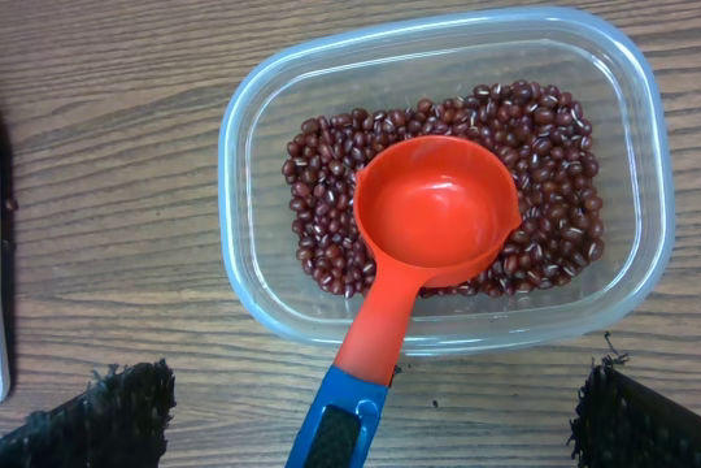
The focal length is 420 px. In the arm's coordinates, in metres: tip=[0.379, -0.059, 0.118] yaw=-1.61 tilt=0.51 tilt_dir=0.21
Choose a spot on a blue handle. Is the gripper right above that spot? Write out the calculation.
Blue handle: at (351, 397)
Going straight down, the gripper lands at: (398, 347)
Error right in the image ≈ -0.014 m
Error up in the image ≈ -0.015 m
Image right, in the arm's axes = (cos(yaw), sin(yaw)) = (cos(-1.61), sin(-1.61)) = (-0.039, -0.999)
Image up, in the arm's axes = (-sin(yaw), cos(yaw)) = (0.999, -0.039)
Move = error right × image right + error up × image up = -0.014 × (-0.039, -0.999) + (-0.015) × (0.999, -0.039) = (-0.014, 0.015) m
Goal = tip + move = (0.379, -0.059) + (-0.014, 0.015) = (0.365, -0.044) m
Length of the move = √((-0.014)² + 0.015²) = 0.021 m
Lined up (within 0.02 m)? 0.021 ≥ 0.02, so no
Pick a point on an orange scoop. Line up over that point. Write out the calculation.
Orange scoop: at (438, 213)
Going straight down, the gripper lands at: (398, 347)
Error right in the image ≈ 0.012 m
Error up in the image ≈ 0.049 m
Image right, in the arm's axes = (cos(yaw), sin(yaw)) = (cos(-1.61), sin(-1.61)) = (-0.039, -0.999)
Image up, in the arm's axes = (-sin(yaw), cos(yaw)) = (0.999, -0.039)
Move = error right × image right + error up × image up = 0.012 × (-0.039, -0.999) + 0.049 × (0.999, -0.039) = (0.048, -0.014) m
Goal = tip + move = (0.379, -0.059) + (0.048, -0.014) = (0.427, -0.073) m
Length of the move = √(0.048² + (-0.014)²) = 0.050 m
Already lined up (within 0.02 m)? 0.050 ≥ 0.02, so no
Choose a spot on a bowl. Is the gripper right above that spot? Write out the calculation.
Bowl: at (377, 66)
Going straight down, the gripper lands at: (398, 347)
Error right in the image ≈ -0.011 m
Error up in the image ≈ 0.103 m
Image right, in the arm's axes = (cos(yaw), sin(yaw)) = (cos(-1.61), sin(-1.61)) = (-0.039, -0.999)
Image up, in the arm's axes = (-sin(yaw), cos(yaw)) = (0.999, -0.039)
Move = error right × image right + error up × image up = -0.011 × (-0.039, -0.999) + 0.103 × (0.999, -0.039) = (0.103, 0.007) m
Goal = tip + move = (0.379, -0.059) + (0.103, 0.007) = (0.482, -0.052) m
Length of the move = √(0.103² + 0.007²) = 0.103 m
Lined up (within 0.02 m)? 0.103 ≥ 0.02, so no
